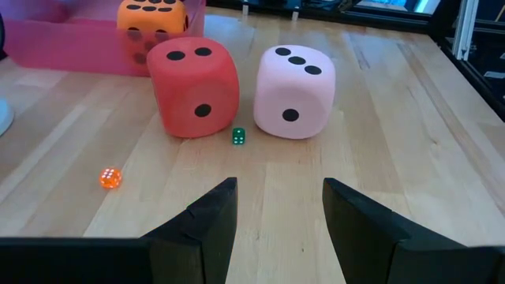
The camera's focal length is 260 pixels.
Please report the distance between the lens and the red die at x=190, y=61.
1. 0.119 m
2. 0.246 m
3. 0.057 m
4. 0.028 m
2
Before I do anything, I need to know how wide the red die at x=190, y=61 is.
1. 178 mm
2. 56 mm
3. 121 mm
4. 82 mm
4
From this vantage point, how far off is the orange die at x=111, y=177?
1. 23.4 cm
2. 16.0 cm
1
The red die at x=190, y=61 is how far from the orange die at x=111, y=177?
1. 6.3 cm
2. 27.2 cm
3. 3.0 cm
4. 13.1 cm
4
